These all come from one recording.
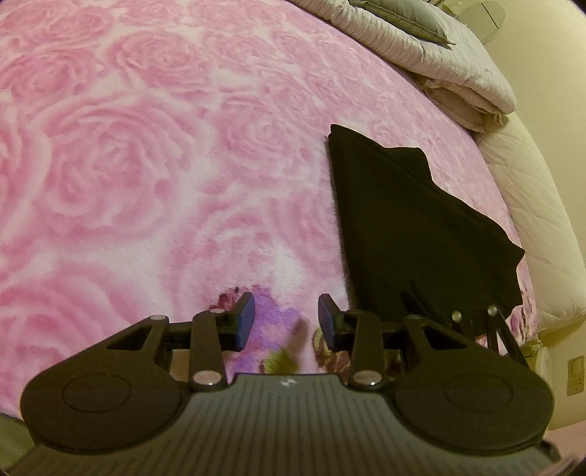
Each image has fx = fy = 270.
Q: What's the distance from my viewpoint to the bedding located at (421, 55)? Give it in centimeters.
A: Roughly 64.0 cm.
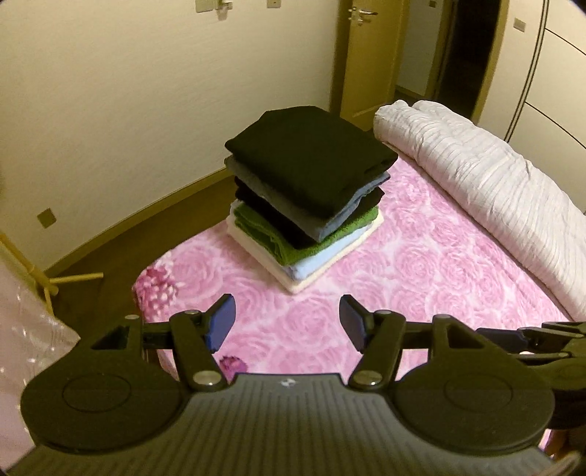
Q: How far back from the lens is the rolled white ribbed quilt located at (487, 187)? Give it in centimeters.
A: Roughly 69.4 cm.
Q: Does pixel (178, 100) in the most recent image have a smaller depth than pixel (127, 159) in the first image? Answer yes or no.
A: No.
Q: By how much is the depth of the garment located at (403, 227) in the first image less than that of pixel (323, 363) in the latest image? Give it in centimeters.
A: 21.1 cm.
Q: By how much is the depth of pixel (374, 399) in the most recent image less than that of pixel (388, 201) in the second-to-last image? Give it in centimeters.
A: 21.7 cm.
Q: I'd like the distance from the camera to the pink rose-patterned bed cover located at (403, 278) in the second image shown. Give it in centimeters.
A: Roughly 60.9 cm.
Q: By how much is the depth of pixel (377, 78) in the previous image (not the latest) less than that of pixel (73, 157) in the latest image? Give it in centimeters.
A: 37.8 cm.
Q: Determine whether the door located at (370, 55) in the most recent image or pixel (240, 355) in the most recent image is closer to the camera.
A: Pixel (240, 355) in the most recent image.
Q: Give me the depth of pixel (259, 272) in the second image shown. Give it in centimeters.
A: Roughly 59.3 cm.
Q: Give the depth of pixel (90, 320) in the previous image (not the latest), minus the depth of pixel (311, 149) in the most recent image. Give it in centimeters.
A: -35.9 cm.
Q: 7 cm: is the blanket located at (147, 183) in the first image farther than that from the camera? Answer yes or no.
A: Yes.
